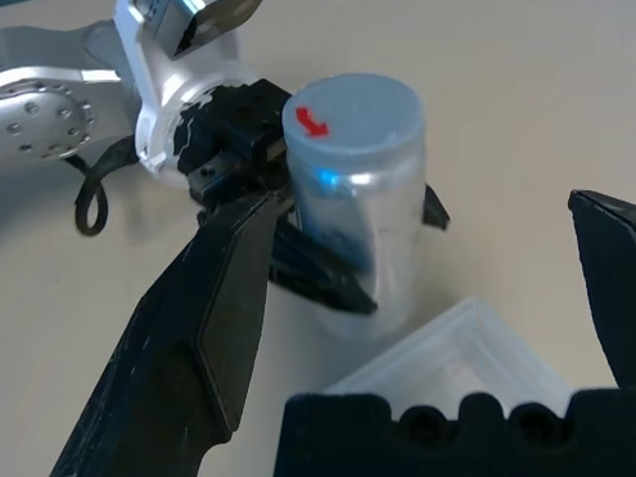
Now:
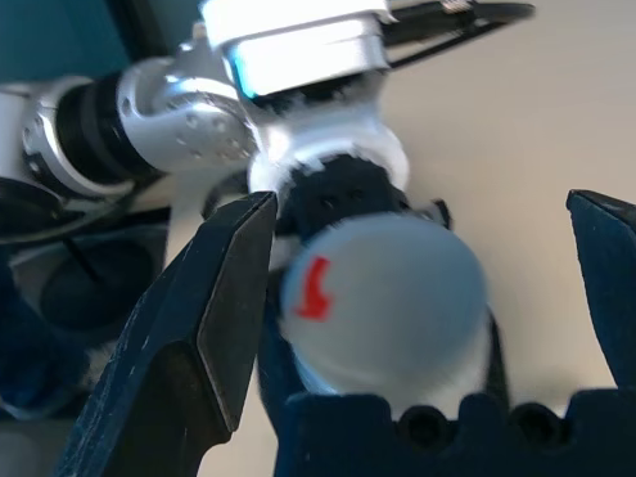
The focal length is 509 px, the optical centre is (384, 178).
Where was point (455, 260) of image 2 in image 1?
moved
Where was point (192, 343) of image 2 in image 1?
on the gripper
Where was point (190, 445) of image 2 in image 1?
on the gripper
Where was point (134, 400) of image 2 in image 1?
on the gripper
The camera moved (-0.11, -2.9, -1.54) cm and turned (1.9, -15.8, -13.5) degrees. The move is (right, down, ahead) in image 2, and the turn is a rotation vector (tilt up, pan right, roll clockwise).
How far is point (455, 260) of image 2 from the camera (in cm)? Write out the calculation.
Same point in image 1: it moved, so can't triangulate
Estimated depth ≈ 13.1 cm
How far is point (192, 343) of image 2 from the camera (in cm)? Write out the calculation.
Same point in image 1: it moves with the camera, so can't triangulate
Estimated depth ≈ 7.4 cm
